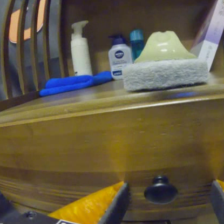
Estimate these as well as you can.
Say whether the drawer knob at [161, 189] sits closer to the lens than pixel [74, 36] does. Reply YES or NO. YES
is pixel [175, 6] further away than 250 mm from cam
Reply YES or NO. YES
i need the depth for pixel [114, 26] 443 mm
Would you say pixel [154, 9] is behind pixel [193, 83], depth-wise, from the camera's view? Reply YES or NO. YES
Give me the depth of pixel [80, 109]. 136 mm
